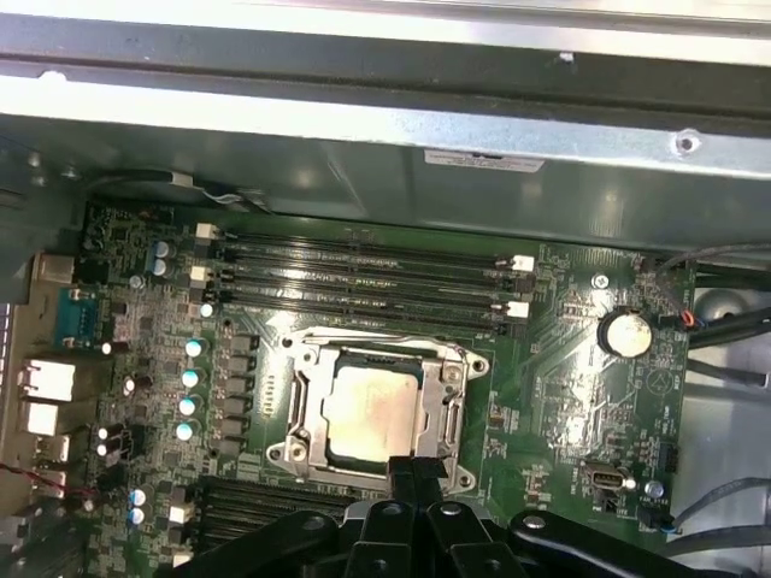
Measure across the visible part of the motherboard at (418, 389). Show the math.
Actual span ~ 28.8 cm
Edges: (103, 389), (682, 389)
Span in pixels = 682 - 103 = 579 px
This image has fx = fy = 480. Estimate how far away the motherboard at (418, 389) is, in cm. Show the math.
Distance from the camera = focal length * actual span / span in pixels = 480 * 28.8 / 579 = 23.9 cm
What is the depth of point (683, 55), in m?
0.08
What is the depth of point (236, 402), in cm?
23.4
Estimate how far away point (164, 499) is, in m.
0.24
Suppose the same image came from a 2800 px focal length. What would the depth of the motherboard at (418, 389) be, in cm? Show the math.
Distance from the camera = focal length * actual span / span in pixels = 2800 * 28.8 / 579 = 139.3 cm
